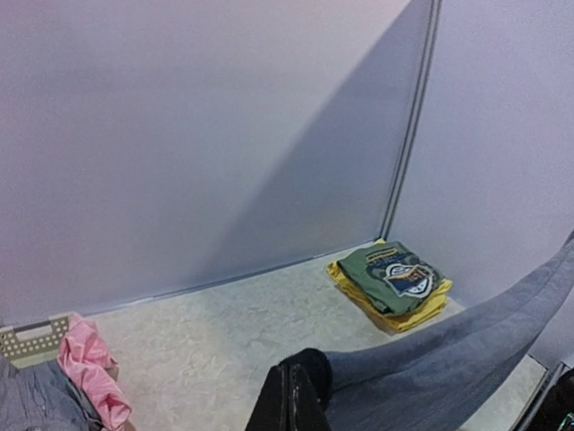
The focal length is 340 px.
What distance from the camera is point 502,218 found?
79.5 cm

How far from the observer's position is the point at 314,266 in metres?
0.968

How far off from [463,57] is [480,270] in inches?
23.97

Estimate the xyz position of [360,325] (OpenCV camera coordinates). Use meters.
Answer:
(0.175, 0.261, 0.775)

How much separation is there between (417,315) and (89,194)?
79.3 cm

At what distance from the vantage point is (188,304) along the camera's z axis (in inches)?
29.91

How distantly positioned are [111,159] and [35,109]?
0.176m

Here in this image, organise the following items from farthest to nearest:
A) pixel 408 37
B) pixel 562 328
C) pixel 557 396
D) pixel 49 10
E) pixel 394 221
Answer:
1. pixel 394 221
2. pixel 408 37
3. pixel 562 328
4. pixel 557 396
5. pixel 49 10

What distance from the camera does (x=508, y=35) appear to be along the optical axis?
66.9cm

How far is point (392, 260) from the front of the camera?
0.912 metres

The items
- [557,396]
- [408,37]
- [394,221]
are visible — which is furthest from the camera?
[394,221]

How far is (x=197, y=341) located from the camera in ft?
2.191

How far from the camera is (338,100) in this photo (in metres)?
0.809

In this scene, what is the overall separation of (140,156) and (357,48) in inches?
22.28

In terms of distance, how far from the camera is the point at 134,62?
0.519 metres

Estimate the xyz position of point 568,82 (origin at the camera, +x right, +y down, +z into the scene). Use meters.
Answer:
(0.663, -0.304, 0.570)

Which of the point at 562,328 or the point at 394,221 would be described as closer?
the point at 562,328

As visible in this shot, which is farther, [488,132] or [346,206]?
[346,206]

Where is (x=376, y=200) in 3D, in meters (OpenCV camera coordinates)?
(0.291, -0.048, 1.083)

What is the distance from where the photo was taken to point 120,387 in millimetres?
529

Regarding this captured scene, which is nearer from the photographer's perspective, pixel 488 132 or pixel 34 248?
pixel 34 248

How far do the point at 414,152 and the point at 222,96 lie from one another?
65.4 cm

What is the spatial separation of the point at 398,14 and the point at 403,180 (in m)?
0.527
